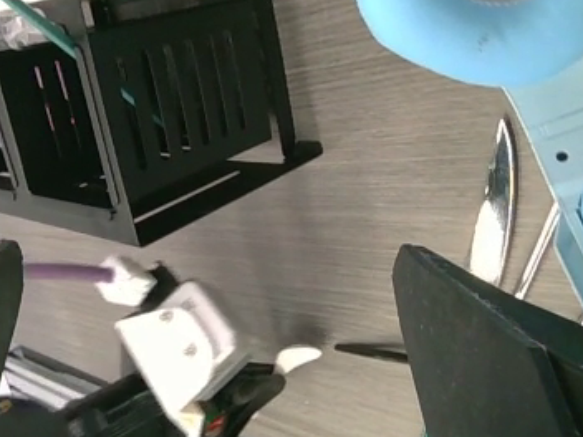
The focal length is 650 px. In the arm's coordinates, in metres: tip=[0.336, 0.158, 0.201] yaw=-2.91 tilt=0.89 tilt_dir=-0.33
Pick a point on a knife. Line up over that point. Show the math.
Knife: at (496, 224)
Where the gripper would land: (505, 99)
Gap right in the picture ≈ -0.004 m
Gap up in the picture ≈ -0.068 m
Picture right, in the arm's axes = (cos(yaw), sin(yaw)) = (cos(-2.91), sin(-2.91)) = (-0.973, -0.230)
Picture up, in the arm's axes = (-sin(yaw), cos(yaw)) = (0.230, -0.973)
Move = gap right · picture right + gap up · picture up = -0.004 · (-0.973, -0.230) + (-0.068) · (0.230, -0.973) = (-0.012, 0.067) m
Goal = tip + move = (0.336, 0.158) + (-0.012, 0.067) = (0.324, 0.225) m
Distance to move = √((-0.012)² + 0.067²) = 0.068 m
Lined up to begin with (within 0.02 m)? 0.068 ≥ 0.02, so no
